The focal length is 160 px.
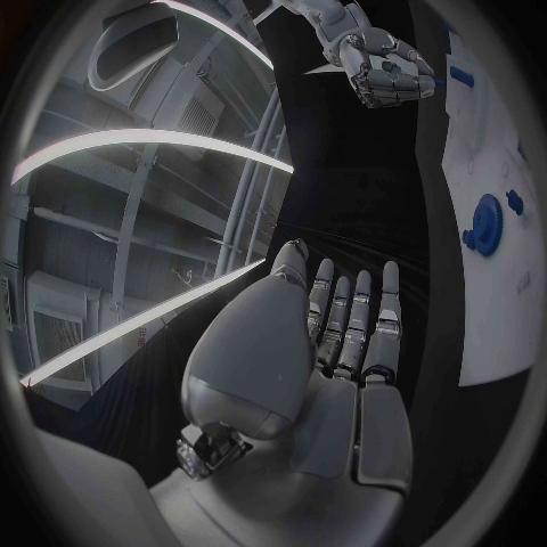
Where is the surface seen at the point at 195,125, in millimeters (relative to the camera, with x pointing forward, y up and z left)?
(1800, 1864, 1250)

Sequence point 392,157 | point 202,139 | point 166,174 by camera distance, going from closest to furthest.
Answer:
point 392,157 < point 202,139 < point 166,174

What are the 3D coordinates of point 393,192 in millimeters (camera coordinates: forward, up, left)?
(1004, 557, -994)

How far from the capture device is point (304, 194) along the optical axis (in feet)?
5.14

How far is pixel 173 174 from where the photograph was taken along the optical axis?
5.755 ft

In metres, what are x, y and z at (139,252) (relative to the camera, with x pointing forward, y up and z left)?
(1.698, 0.256, 1.941)

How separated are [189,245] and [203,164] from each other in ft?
3.44

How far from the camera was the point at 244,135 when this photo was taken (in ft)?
8.05

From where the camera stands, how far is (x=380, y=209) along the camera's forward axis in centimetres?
104.4

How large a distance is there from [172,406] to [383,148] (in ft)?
6.31

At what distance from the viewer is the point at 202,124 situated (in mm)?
1871

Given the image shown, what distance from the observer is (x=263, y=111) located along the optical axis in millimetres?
2403

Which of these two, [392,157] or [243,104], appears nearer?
[392,157]

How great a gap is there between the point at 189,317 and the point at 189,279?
1.43m

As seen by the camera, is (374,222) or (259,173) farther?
(259,173)

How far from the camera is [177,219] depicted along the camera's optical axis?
1939mm

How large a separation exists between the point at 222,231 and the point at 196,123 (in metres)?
1.51

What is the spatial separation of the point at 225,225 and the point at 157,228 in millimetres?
1042

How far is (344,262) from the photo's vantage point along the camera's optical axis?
39.39 inches

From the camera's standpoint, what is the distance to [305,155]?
1.51 metres

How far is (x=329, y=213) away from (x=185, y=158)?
6.940 feet

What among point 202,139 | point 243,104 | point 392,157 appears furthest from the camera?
point 243,104

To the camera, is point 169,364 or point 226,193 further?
point 226,193
